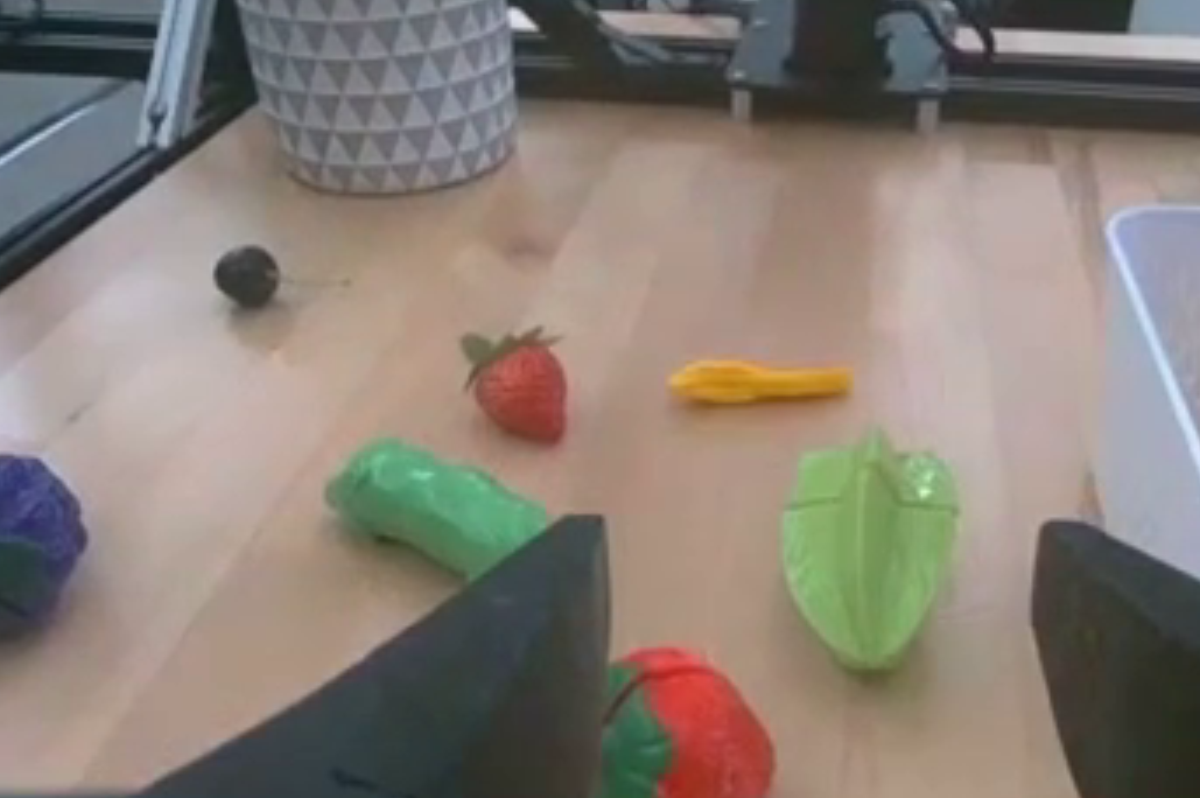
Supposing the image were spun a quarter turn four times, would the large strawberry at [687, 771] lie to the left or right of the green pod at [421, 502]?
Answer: right
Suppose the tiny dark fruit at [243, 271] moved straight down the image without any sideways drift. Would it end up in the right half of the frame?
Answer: no
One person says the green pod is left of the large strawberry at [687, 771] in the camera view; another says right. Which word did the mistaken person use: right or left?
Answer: right
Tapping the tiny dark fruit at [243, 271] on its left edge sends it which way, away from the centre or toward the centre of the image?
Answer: toward the centre
